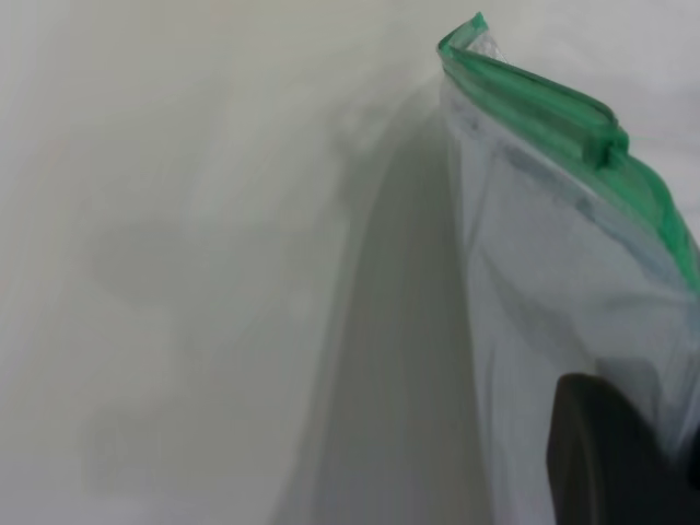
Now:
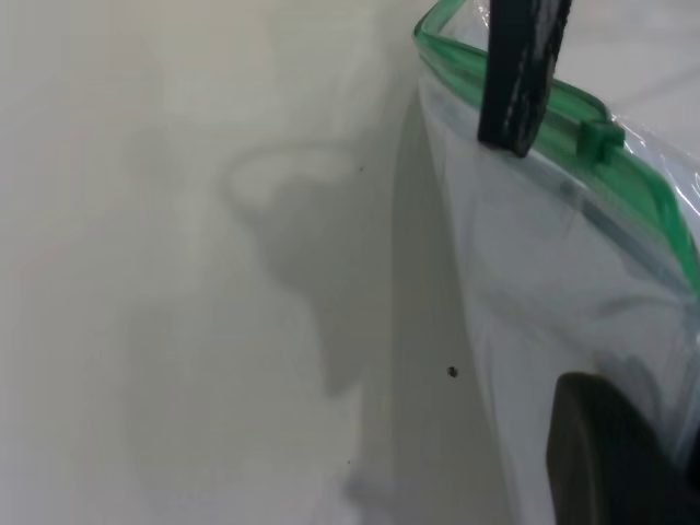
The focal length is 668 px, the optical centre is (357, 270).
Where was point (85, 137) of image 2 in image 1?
[192, 80]
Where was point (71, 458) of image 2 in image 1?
[93, 347]
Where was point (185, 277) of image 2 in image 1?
[250, 223]
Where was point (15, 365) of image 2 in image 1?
[65, 246]
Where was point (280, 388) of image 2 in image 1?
[315, 348]
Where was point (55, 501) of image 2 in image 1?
[64, 381]
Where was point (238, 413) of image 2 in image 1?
[269, 358]
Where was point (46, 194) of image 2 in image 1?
[142, 113]
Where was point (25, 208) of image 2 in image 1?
[119, 118]
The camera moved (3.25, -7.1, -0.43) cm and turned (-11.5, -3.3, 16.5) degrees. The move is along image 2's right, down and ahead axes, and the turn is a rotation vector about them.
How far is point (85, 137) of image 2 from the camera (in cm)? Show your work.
Match in image 1: (192, 80)
Lens distortion: small
Without the rotation = (192, 80) rotated by (11.5, 3.3, -16.5) degrees = (152, -15)
Parallax in y = -15 - 137 = -152 px
Pixels from centre = -15 - 270 = -285 px
Depth = (focal length * move down - pixels from centre * move ahead) / parallax = (668 * (-7.1) - (-285) * (-0.43)) / (-152) = (-4742.8 - 122.55) / (-152) = -4865.35 / (-152) = 32.0 cm
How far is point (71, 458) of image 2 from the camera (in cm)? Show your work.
Match in image 1: (93, 347)
Lens distortion: small
Without the rotation = (93, 347) rotated by (11.5, 3.3, -16.5) degrees = (152, 278)
Parallax in y = 278 - 458 = -180 px
Pixels from centre = 278 - 270 = 8 px
Depth = (focal length * move down - pixels from centre * move ahead) / parallax = (668 * (-7.1) - 8 * (-0.43)) / (-180) = (-4742.8 - (-3.44)) / (-180) = -4739.36 / (-180) = 26.3 cm
